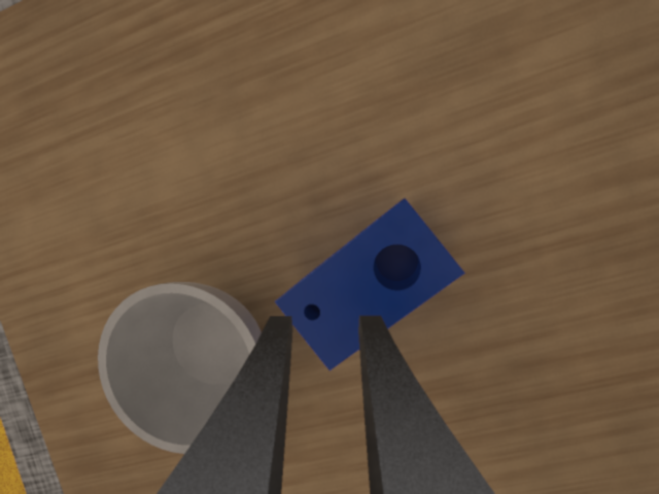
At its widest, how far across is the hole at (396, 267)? 1.9 cm
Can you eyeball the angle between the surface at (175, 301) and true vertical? 28 deg
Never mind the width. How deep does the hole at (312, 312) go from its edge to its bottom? 1.3 cm
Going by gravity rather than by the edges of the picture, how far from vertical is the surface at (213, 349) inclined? 90 deg
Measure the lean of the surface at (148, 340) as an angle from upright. 27 deg
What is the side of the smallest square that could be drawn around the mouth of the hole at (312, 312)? 0.7 cm
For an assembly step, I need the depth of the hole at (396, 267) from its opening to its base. 2.1 cm
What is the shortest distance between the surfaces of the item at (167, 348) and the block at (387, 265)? 2.1 cm
